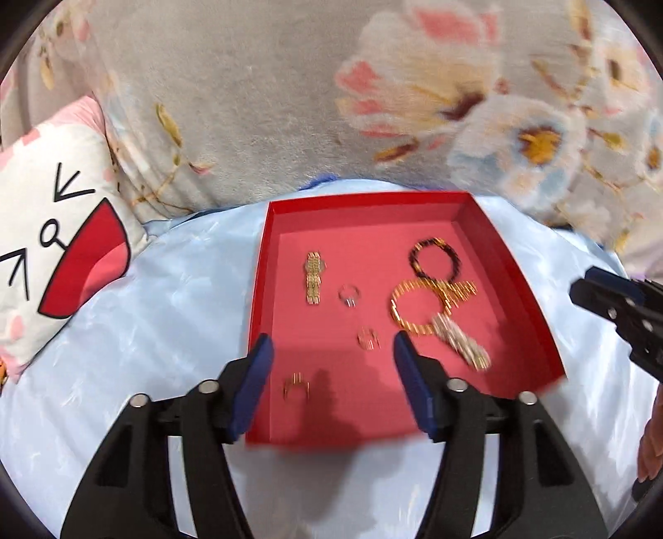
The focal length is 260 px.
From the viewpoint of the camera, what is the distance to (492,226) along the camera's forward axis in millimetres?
233

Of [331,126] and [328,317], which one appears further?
[331,126]

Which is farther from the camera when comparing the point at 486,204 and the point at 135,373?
the point at 486,204

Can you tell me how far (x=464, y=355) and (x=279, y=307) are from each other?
0.176 metres

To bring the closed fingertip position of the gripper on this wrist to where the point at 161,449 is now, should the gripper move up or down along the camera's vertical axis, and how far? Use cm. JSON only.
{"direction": "down", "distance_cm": 2.3}

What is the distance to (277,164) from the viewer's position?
0.997 ft

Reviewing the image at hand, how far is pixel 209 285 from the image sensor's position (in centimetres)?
25.1

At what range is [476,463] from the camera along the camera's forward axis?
0.134ft

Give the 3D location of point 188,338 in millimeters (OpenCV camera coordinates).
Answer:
(-138, 66, 212)

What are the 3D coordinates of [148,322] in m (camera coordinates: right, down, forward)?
(-0.195, 0.056, 0.215)

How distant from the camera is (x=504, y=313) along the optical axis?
21.6 cm

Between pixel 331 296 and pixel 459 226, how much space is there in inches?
7.62

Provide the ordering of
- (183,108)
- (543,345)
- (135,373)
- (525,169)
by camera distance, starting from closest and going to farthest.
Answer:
(543,345), (135,373), (183,108), (525,169)

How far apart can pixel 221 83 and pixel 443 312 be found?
338 millimetres

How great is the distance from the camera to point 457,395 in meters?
0.067

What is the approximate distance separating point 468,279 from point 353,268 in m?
0.127

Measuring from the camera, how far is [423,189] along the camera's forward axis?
0.315 meters

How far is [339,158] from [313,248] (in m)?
0.119

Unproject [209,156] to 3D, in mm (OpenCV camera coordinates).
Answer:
(-161, -148, 284)

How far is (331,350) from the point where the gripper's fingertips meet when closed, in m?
0.086

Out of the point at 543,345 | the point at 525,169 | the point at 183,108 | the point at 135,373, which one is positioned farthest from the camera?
the point at 525,169

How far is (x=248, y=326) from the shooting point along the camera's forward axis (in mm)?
225

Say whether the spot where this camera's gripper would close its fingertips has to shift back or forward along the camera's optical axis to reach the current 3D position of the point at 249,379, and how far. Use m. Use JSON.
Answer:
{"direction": "back", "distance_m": 0.047}

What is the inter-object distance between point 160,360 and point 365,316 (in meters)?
0.204

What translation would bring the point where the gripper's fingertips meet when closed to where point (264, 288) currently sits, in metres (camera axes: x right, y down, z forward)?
(-0.058, -0.018, 0.087)

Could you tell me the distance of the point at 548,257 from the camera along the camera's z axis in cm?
24.8

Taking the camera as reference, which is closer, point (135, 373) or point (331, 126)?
point (135, 373)
